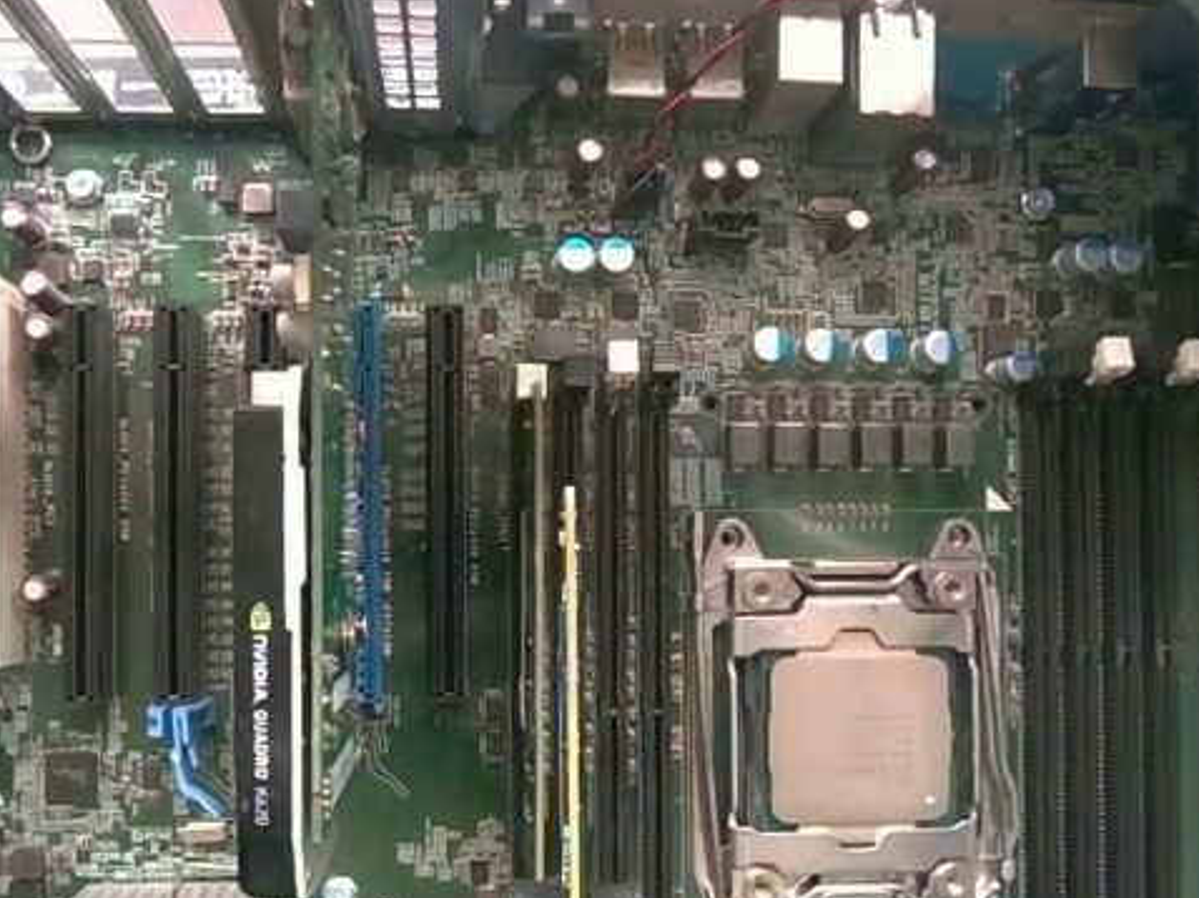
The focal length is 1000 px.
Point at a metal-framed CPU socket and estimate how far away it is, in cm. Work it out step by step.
Location: (861, 733)
Edges: (691, 733), (1004, 733)
Size in the image = 1004 - 691 = 313 px
Actual size ≈ 7.6 cm
Distance from the camera = focal length × actual size / size in the image = 1000 × 7.6 / 313 = 24.3 cm
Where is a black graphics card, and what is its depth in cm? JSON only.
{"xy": [277, 633], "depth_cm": 16.2}
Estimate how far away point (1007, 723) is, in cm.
24.0
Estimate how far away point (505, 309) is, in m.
0.23
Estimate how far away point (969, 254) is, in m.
0.24
